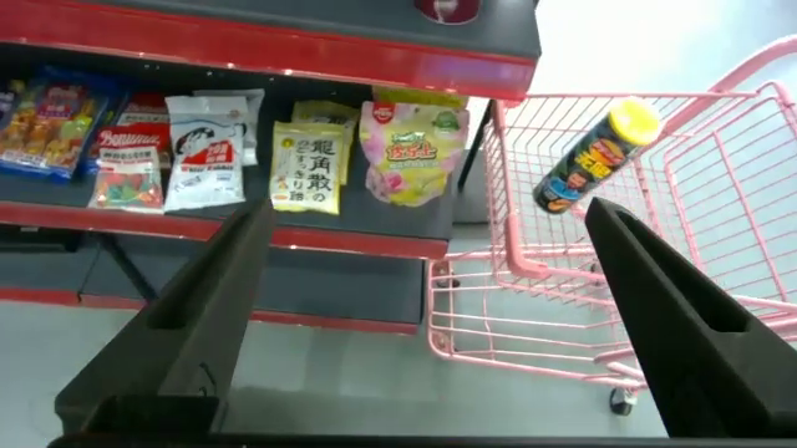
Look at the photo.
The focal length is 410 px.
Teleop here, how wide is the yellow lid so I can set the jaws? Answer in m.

Just about 0.065 metres.

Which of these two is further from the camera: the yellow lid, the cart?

The cart is the more distant one.

